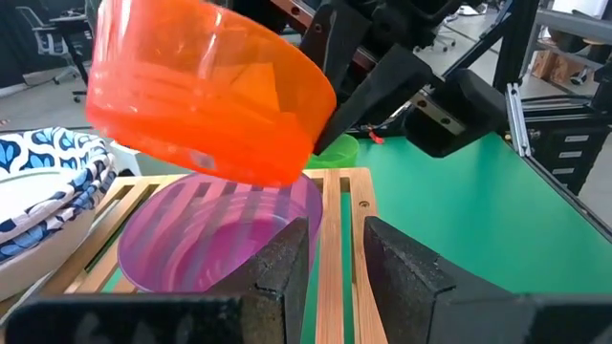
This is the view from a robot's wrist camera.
<question>Is it the spot at pixel [126, 200] or the purple bowl near [215, 238] that's closer to the camera?
1: the spot at pixel [126, 200] 2: the purple bowl near [215, 238]</question>
<answer>2</answer>
<question>What's the camera's distance to the spot at pixel [422, 111]?
1: 219mm 2: 124mm 3: 388mm</question>
<answer>1</answer>
<question>Report the point-to-point distance between the purple bowl near [215, 238] and the spot at pixel [185, 272].
1: 55mm 2: 34mm 3: 91mm</question>
<answer>2</answer>
<question>Give the depth of the spot at pixel [48, 178] relative to the camera.
1: 518mm 2: 277mm 3: 966mm</question>
<answer>2</answer>
<question>Find out if the spot at pixel [185, 272] is farther than 390mm from the camera
1: No 2: Yes</question>
<answer>1</answer>
<question>Distance from the spot at pixel [48, 178] to the spot at pixel [126, 200]?
1: 67mm 2: 43mm 3: 104mm 4: 161mm</question>
<answer>1</answer>
